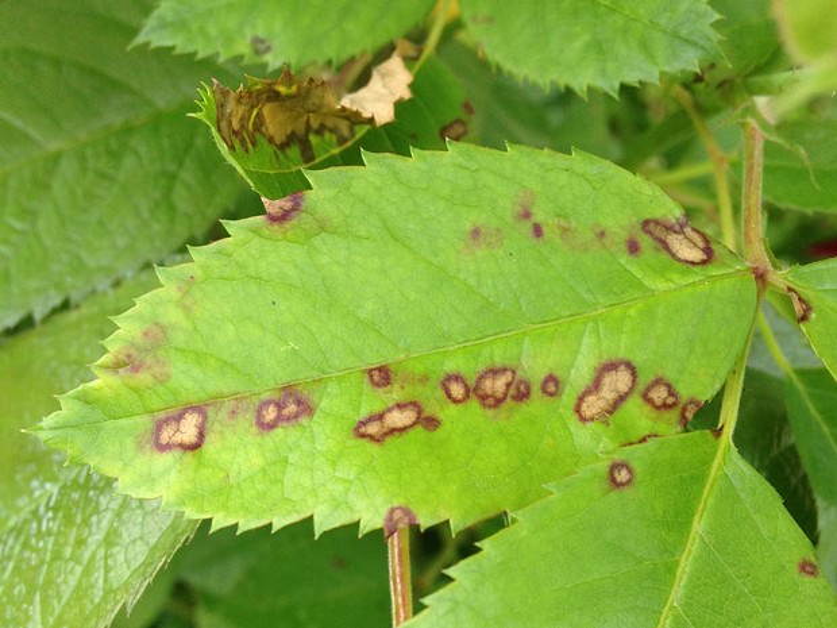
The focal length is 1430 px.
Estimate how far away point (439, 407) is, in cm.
10.0
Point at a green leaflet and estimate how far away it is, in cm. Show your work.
Location: (413, 345)
Edges: (46, 426), (743, 269)
Span in pixels = sqrt((743 - 46)**2 + (426 - 269)**2) = 714 px
Real span ~ 5.0 cm
Distance = focal length * real span / span in pixels = 1430 * 5.0 / 714 = 10.0 cm
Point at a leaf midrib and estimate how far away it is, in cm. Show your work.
Location: (439, 349)
Edges: (45, 430), (747, 273)
Span in pixels = sqrt((747 - 45)**2 + (430 - 273)**2) = 719 px
Real span ~ 5.2 cm
Distance = focal length * real span / span in pixels = 1430 * 5.2 / 719 = 10.3 cm
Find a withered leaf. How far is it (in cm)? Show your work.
Location: (282, 114)
Edges: (216, 110), (371, 118)
Span in pixels = sqrt((371 - 216)**2 + (118 - 110)**2) = 155 px
Real span ~ 1.2 cm
Distance = focal length * real span / span in pixels = 1430 * 1.2 / 155 = 11.1 cm
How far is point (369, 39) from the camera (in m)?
0.122
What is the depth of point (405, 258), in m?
0.100
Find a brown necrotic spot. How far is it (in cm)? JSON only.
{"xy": [393, 422], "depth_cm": 9.9}
